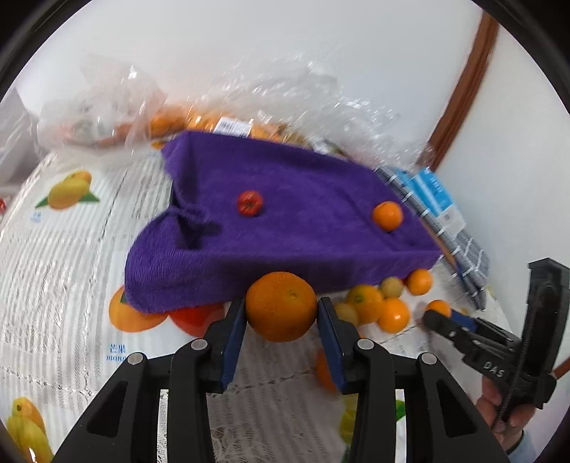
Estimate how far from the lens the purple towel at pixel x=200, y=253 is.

12.0cm

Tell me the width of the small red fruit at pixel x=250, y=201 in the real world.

2.4cm

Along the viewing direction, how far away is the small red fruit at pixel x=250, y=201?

19.7cm

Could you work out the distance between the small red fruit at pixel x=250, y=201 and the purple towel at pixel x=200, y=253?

9.1cm

